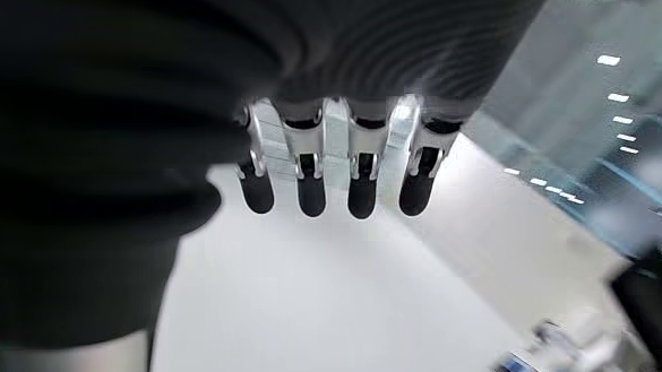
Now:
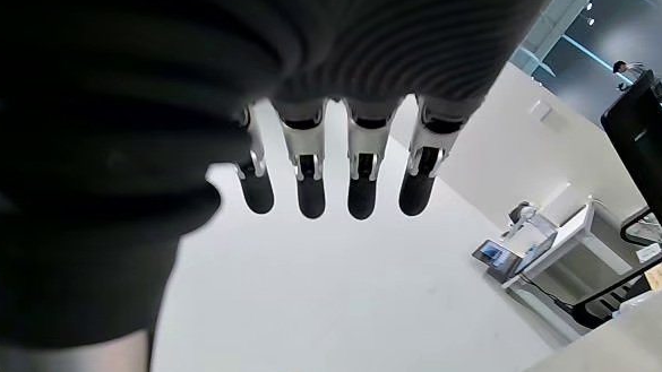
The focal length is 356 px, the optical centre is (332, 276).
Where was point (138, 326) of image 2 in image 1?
on the gripper
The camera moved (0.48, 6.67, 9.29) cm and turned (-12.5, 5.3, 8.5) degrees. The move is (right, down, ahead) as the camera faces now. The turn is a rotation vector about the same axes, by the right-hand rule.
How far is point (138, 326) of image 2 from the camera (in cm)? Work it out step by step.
Same point in image 1: it moves with the camera, so can't triangulate
Estimated depth ≈ 6.0 cm
